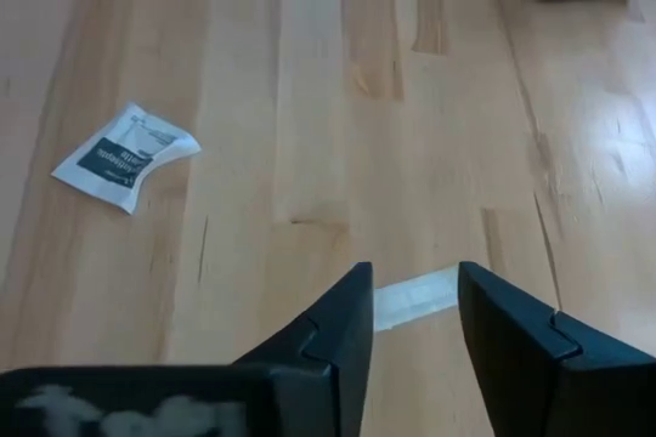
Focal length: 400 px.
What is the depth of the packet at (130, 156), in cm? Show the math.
Physical span ≈ 5.5 cm
Edges: (90, 194), (167, 122)
Span in the image = √((167 − 90)² + (194 − 122)²) = 105 px
Distance = focal length × physical span ÷ span in the image = 400 × 5.5 ÷ 105 = 21.0 cm
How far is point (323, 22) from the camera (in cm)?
28.7
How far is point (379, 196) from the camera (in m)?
0.24
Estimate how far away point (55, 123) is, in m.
0.21
